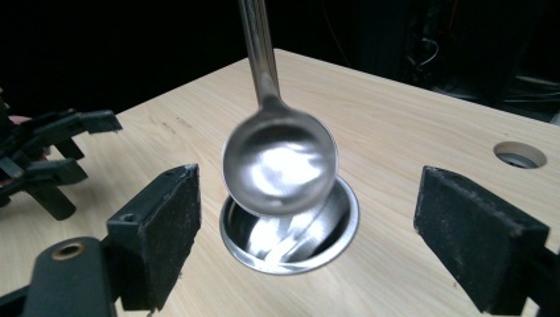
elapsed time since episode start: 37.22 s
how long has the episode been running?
37.22 s

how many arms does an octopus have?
eight

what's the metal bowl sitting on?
a light wooden table

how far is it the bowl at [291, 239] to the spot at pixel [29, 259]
11.2in

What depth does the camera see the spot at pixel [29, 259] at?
12.1in

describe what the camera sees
A shiny metal ladle hangs over a metal bowl on a light wooden table, with black gripper fingers on both sides and a dark background.

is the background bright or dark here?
mostly dark

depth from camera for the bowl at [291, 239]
11.0in

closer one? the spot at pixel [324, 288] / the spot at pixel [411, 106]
the spot at pixel [324, 288]

